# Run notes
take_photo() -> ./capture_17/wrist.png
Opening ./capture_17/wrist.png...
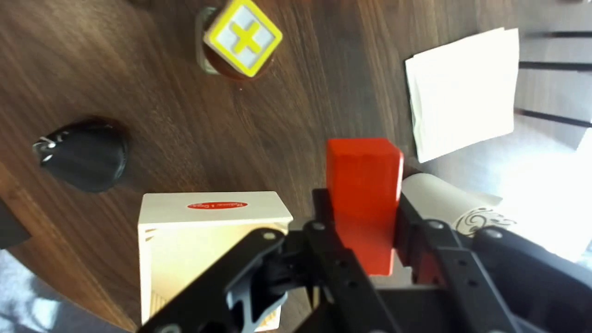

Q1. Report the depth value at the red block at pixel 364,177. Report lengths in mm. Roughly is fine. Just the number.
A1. 143

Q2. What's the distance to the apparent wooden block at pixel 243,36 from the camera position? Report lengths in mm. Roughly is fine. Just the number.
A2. 169

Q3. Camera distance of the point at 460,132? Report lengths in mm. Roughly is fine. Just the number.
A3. 421

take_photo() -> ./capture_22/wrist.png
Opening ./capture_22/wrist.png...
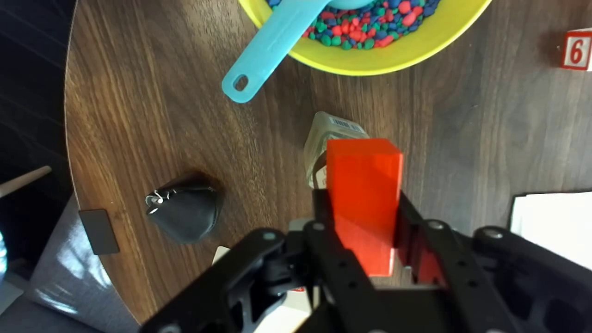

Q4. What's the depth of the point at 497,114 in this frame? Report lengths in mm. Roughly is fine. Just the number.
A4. 306

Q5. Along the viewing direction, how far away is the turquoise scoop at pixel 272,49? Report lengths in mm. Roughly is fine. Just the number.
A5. 201

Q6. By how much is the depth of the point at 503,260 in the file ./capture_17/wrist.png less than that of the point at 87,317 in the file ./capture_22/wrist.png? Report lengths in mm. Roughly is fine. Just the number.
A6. 1065

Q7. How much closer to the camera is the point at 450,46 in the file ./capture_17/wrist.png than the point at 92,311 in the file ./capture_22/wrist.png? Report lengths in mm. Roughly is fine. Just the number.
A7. 789

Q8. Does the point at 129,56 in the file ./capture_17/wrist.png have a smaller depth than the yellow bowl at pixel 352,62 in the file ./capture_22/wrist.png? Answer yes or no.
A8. No

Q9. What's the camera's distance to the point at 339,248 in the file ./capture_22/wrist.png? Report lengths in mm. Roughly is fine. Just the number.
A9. 107

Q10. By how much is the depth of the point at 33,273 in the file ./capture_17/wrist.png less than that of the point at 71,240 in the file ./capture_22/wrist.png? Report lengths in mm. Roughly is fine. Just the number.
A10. 741

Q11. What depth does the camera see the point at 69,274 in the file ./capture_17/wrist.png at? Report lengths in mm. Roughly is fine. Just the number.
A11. 333

